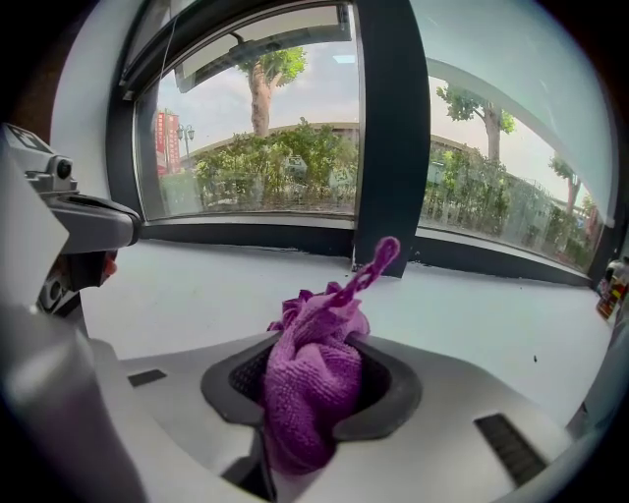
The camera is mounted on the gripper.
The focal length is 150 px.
Input: is the spot at pixel column 297, row 164 nearer to camera compared to the spot at pixel column 390, row 277
Return a boolean.
Output: false
Input: how far away is the spot at pixel column 285, row 247 from the camera in this shot
A rough figure will do.
Output: roughly 26 cm
Input: Which is nearer to us in this shot, the spot at pixel column 431, row 280 or the spot at pixel column 243, row 217?
Output: the spot at pixel column 431, row 280
Input: What's the distance from my viewpoint to the spot at pixel column 267, row 296? A rough figure will do.
Output: roughly 17 cm
Input: Tell me how far it is between the spot at pixel column 297, row 164 and the spot at pixel column 267, row 296. A rough figure will do.
Output: roughly 26 cm
Input: How far from the spot at pixel column 350, row 276 is the spot at pixel column 431, row 280? A rough figure will do.
Output: roughly 13 cm
